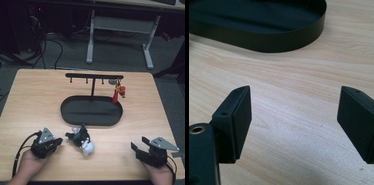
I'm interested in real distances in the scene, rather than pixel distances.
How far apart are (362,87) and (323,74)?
0.045 m

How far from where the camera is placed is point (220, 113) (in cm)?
7.2

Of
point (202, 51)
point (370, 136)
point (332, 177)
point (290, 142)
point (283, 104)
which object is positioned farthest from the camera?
point (202, 51)

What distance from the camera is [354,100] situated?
0.283 feet

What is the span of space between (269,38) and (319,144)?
14.0cm

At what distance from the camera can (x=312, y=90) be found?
0.184 metres

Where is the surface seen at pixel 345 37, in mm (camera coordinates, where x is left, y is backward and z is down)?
(-93, -243, -80)

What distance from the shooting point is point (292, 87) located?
188 mm

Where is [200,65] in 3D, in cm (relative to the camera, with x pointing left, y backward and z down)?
(10.9, -22.3, -3.7)

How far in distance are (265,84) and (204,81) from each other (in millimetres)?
76

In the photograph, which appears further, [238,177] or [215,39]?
[215,39]

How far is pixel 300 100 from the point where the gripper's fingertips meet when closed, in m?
0.065

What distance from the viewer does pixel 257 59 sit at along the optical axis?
223 millimetres

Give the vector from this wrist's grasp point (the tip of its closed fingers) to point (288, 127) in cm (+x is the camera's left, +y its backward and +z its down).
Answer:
(0.3, -4.4, 2.6)

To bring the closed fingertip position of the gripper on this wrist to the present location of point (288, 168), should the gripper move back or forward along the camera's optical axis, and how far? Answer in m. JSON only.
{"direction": "forward", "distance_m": 0.021}

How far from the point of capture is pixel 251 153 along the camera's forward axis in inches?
5.63

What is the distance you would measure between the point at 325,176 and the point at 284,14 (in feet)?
0.860

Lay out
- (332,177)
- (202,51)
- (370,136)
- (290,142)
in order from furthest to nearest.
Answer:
(202,51) → (290,142) → (332,177) → (370,136)

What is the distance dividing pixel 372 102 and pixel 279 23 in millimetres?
230

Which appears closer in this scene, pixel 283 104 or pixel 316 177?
pixel 316 177

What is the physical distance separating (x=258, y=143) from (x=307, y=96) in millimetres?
70

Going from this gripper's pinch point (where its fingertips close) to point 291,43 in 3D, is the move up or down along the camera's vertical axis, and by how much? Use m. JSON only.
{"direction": "up", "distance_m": 0.071}

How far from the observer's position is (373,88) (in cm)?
18.1

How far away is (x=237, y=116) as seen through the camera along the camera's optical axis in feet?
0.251

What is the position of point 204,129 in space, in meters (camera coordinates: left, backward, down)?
(0.031, -0.066, 0.015)

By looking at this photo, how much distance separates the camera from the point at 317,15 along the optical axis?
0.922 ft

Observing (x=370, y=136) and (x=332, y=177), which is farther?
(x=332, y=177)
